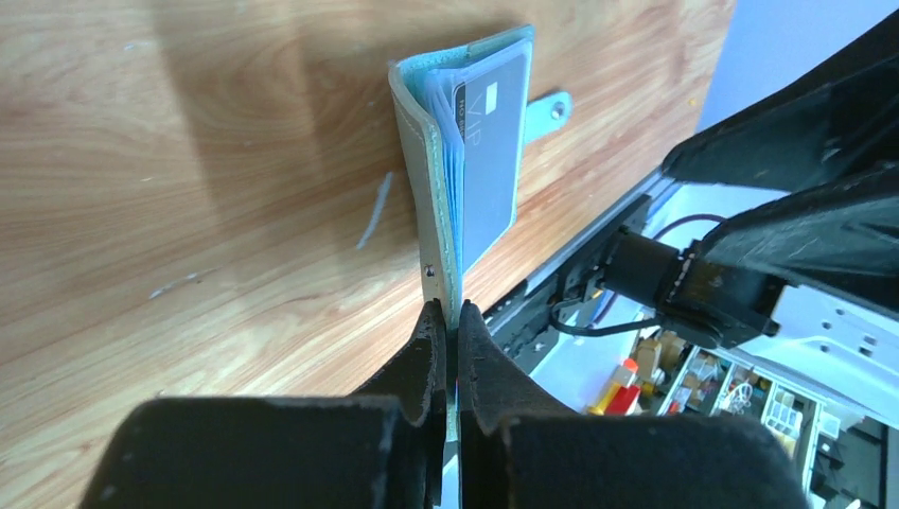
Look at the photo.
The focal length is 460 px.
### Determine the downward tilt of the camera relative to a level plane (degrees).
32 degrees.

